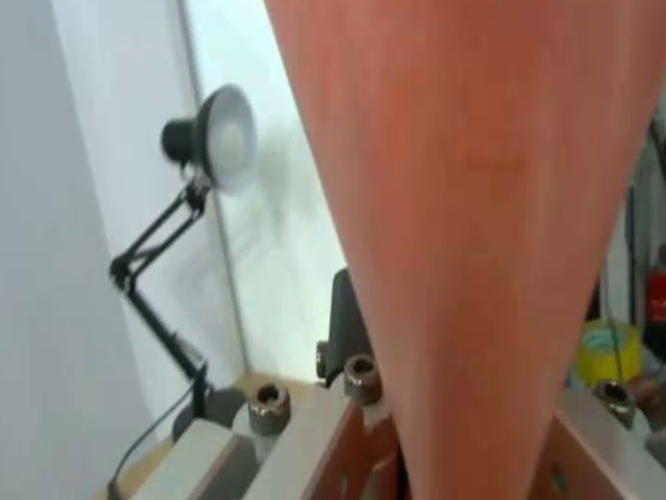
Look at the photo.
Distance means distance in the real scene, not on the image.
| dist point [661, 314] to point [17, 315] | 2.45 m |
| range to point [157, 383] | 1.25 m |
| point [663, 231] z-depth | 2.34 m |
| point [17, 406] z-depth | 1.07 m |
| which nearer point [43, 80] vs point [661, 314] | Point [43, 80] |
